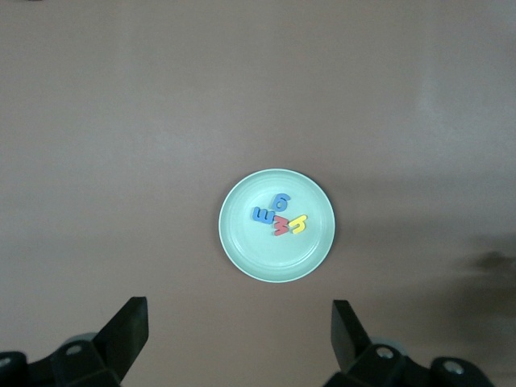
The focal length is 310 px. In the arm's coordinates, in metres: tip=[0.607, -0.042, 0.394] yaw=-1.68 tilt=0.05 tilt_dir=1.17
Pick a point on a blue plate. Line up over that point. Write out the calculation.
Blue plate: at (253, 213)
Spot straight below the gripper: (266, 215)
Error right in the image ≈ -0.023 m
Error up in the image ≈ 0.005 m
Image right, in the arm's axes = (cos(yaw), sin(yaw)) = (cos(-1.68), sin(-1.68)) = (-0.109, -0.994)
Image up, in the arm's axes = (-sin(yaw), cos(yaw)) = (0.994, -0.109)
Move = error right × image right + error up × image up = -0.023 × (-0.109, -0.994) + 0.005 × (0.994, -0.109) = (0.007, 0.022) m
New position = tip + move = (0.607, -0.042) + (0.007, 0.022) = (0.614, -0.020) m
Distance to move = √(0.007² + 0.022²) = 0.023 m
Lined up before the move (within 0.02 m)? 0.023 ≥ 0.02, so no
